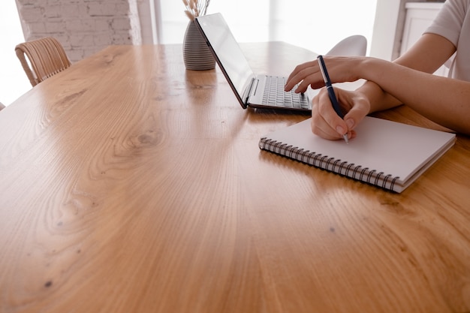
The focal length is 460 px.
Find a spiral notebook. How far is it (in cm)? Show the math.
Pixel: (366, 151)
Opposite edges: (259, 145), (450, 148)
Apparent span = sqrt((450 - 259)^2 + (148 - 145)^2) = 191 px
Real span ≈ 21.8 cm
Distance from the camera = focal length * real span / apparent span = 460 * 21.8 / 191 = 52.5 cm
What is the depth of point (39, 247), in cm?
41.4
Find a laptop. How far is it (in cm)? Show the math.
Pixel: (243, 73)
Opposite edges: (195, 20), (309, 110)
Apparent span = sqrt((309 - 195)^2 + (110 - 20)^2) = 145 px
Real span ≈ 23.5 cm
Distance from the camera = focal length * real span / apparent span = 460 * 23.5 / 145 = 74.6 cm
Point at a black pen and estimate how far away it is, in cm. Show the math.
Pixel: (331, 91)
Opposite edges: (318, 55), (347, 142)
Apparent span = sqrt((347 - 318)^2 + (142 - 55)^2) = 92 px
Real span ≈ 11.3 cm
Distance from the camera = focal length * real span / apparent span = 460 * 11.3 / 92 = 56.5 cm
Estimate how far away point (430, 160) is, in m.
0.512
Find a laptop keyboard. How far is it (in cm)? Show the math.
Pixel: (281, 95)
Opposite edges: (266, 86), (308, 107)
Apparent span = sqrt((308 - 266)^2 + (107 - 86)^2) = 47 px
Real span ≈ 7.6 cm
Distance from the camera = focal length * real span / apparent span = 460 * 7.6 / 47 = 74.4 cm
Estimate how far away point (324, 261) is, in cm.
39.5
